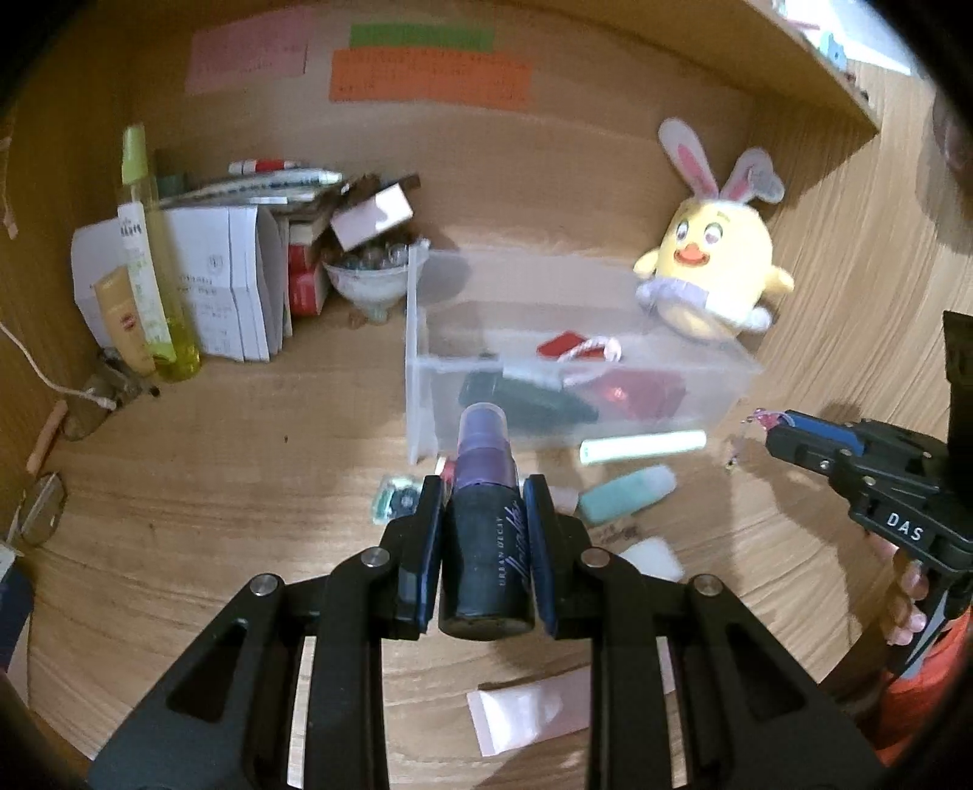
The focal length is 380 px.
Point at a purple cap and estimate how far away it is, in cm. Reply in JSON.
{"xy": [484, 466], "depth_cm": 11.3}
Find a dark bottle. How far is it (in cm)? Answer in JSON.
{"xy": [523, 405], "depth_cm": 21.2}
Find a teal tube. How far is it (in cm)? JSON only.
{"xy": [627, 496], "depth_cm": 20.9}
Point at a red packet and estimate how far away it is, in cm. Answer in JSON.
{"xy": [645, 392], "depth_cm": 22.3}
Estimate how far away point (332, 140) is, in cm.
29.9
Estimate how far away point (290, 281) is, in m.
0.29
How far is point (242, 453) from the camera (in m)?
0.21
